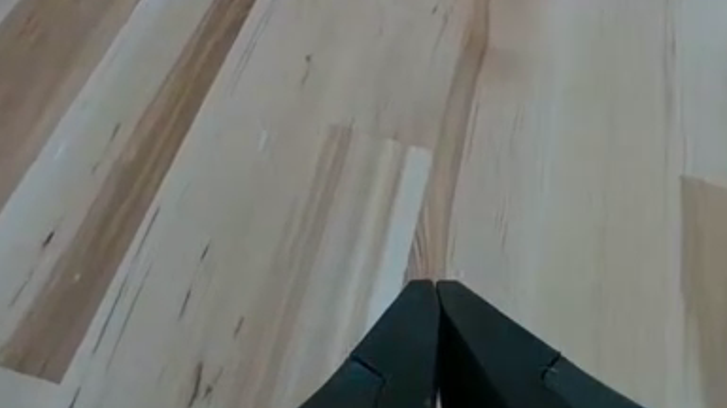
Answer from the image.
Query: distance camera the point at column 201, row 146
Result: 8.6 inches
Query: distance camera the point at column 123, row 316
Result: 7.3 inches
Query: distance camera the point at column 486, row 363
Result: 2.9 inches
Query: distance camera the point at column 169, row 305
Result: 7.5 inches
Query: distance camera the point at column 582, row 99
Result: 9.7 inches
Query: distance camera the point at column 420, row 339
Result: 3.1 inches
